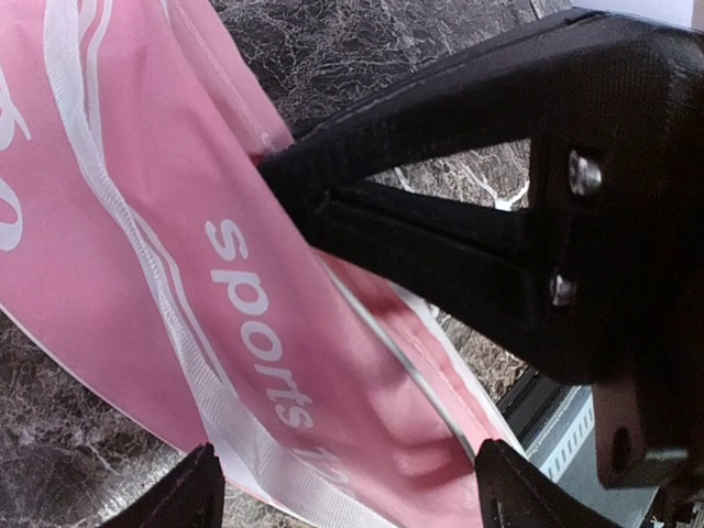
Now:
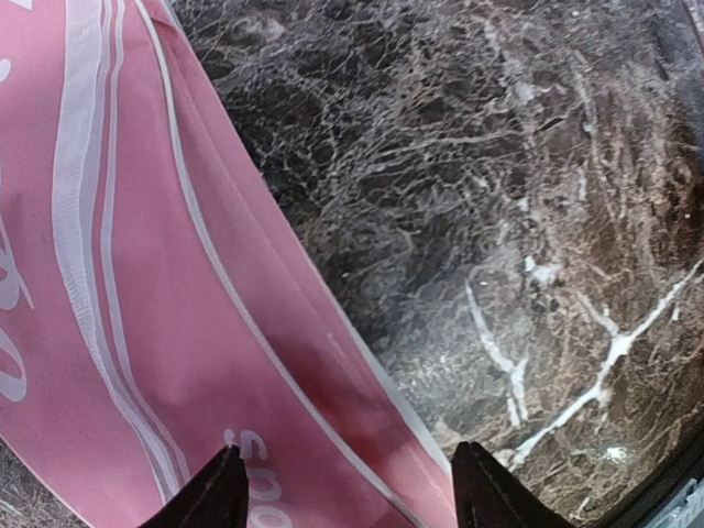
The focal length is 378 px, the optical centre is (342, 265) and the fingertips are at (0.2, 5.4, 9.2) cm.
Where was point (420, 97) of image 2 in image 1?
[344, 36]
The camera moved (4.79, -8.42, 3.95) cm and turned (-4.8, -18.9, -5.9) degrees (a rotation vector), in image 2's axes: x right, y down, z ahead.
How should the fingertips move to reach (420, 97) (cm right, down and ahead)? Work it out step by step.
Match in image 1: (344, 36)
Lens distortion: too large to triangulate
Depth by eye ≈ 13.5 cm
Right of the camera ≈ 3.0 cm
Down from the camera ≈ -6.5 cm
Offset = (right, down, depth) - fingertips = (3.0, -6.5, 13.5) - (0.2, 5.4, 9.2) = (2.8, -11.9, 4.3) cm
Between the fingers? no
